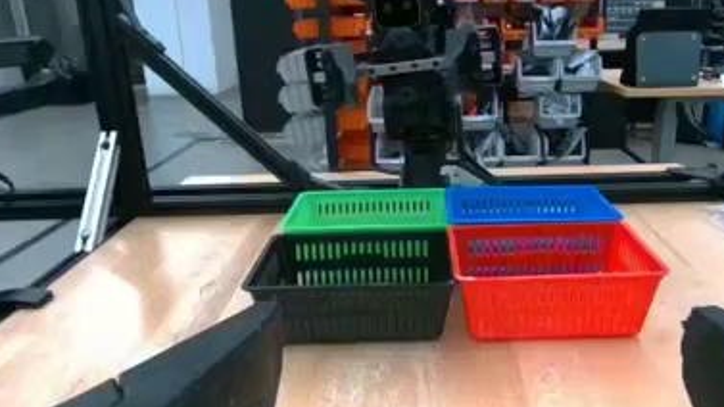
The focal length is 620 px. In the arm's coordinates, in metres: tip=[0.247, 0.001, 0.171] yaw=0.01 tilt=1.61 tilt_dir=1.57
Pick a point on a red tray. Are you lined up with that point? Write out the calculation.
Red tray: at (557, 281)
Spot straight below the gripper: below the picture
Error right in the picture ≈ 0.081 m
Error up in the picture ≈ 0.297 m
Picture right, in the arm's axes = (cos(yaw), sin(yaw)) = (cos(0.01), sin(0.01)) = (1.000, 0.010)
Picture up, in the arm's axes = (-sin(yaw), cos(yaw)) = (-0.010, 1.000)
Move = error right · picture right + error up · picture up = 0.081 · (1.000, 0.010) + 0.297 · (-0.010, 1.000) = (0.078, 0.298) m
New position = tip + move = (0.247, 0.001) + (0.078, 0.298) = (0.325, 0.299) m
Length of the move = √(0.078² + 0.298²) = 0.308 m
Lined up (within 0.02 m)? 0.308 ≥ 0.02, so no
